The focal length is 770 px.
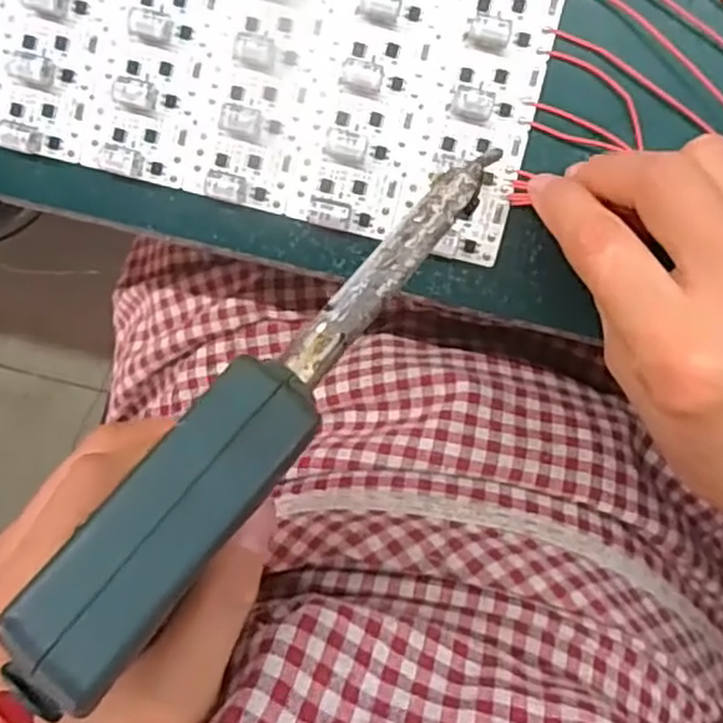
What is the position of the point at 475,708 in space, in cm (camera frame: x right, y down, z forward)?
(3.4, 9.9, 25.2)

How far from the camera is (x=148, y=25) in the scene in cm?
25.5

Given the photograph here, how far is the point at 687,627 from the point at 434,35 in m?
0.262

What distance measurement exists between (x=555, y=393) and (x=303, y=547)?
130mm

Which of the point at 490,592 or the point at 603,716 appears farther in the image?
the point at 490,592

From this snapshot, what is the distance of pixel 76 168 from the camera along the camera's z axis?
0.282 m

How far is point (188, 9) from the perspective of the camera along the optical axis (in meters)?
0.262

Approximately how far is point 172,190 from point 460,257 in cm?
11.1

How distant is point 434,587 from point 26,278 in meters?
0.912

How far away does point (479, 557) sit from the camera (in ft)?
1.031

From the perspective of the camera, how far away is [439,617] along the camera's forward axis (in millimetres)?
312

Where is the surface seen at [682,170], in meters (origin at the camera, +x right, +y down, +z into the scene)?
(0.092, -0.056, 0.213)

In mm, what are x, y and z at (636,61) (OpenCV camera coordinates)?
(98, -108, 260)

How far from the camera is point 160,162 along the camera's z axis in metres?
0.278

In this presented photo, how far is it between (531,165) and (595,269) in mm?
63

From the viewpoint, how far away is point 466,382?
13.69 inches

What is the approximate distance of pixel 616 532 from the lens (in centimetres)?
34.2

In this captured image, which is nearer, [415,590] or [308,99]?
[308,99]

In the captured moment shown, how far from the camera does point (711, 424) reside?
219 mm

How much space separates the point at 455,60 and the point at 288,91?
0.062 metres
